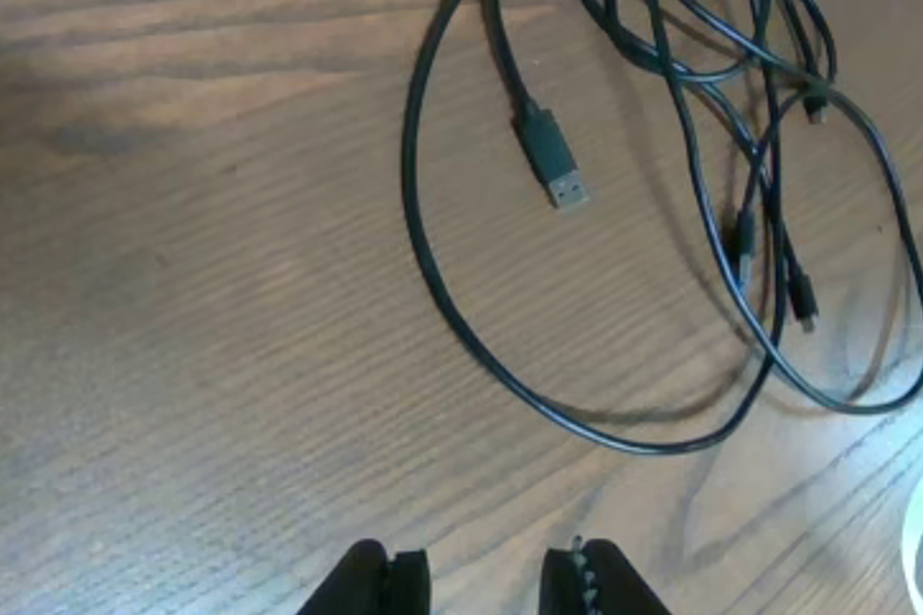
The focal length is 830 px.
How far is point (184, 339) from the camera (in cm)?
25.5
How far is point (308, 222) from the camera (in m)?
0.282
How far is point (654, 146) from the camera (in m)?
0.370
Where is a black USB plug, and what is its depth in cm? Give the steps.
Position in the image: (540, 133)
Edges: (526, 104), (572, 206)
Size in the image = sqrt((572 - 526)**2 + (206 - 104)**2) = 112 px
True size ~ 4.5 cm
Depth = focal length * true size / size in the image = 830 * 4.5 / 112 = 33.3 cm
